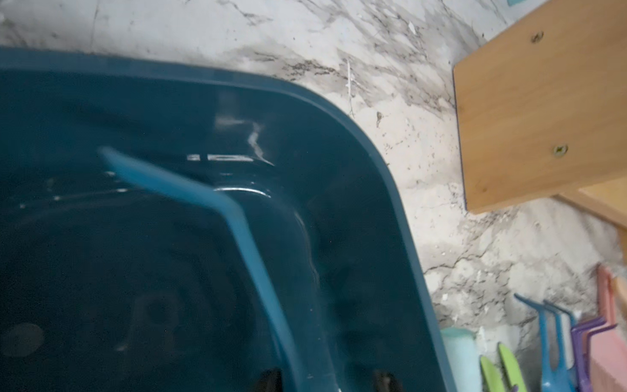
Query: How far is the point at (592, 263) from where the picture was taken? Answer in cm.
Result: 34 cm.
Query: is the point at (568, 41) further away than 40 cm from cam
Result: No.
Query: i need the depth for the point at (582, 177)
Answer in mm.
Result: 185 mm.
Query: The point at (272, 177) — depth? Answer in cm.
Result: 15 cm.
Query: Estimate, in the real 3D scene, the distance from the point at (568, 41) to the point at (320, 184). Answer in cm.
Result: 22 cm.
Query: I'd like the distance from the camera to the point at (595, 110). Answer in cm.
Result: 19 cm.
